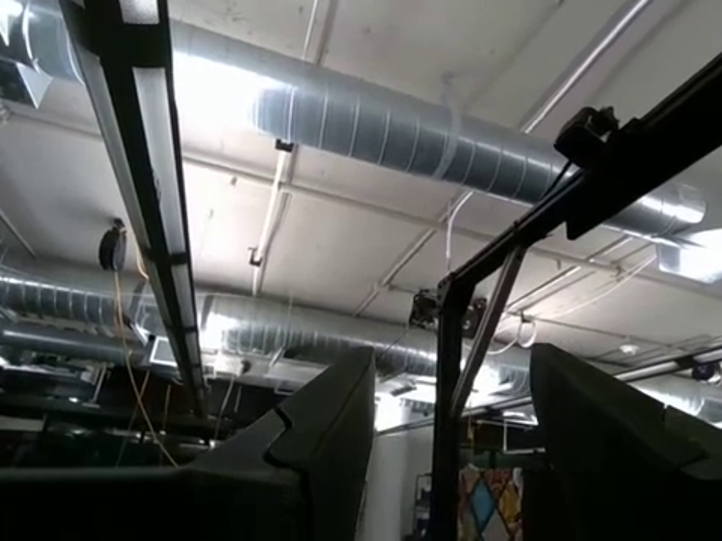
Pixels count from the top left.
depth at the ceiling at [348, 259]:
12.6 feet
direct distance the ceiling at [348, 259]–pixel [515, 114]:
6.2 feet
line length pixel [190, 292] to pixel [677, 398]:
14.8 feet
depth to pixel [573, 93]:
6.8 feet
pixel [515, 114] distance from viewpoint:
7.4 feet
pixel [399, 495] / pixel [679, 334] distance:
10.8 feet
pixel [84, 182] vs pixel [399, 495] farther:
Pixel [399, 495]
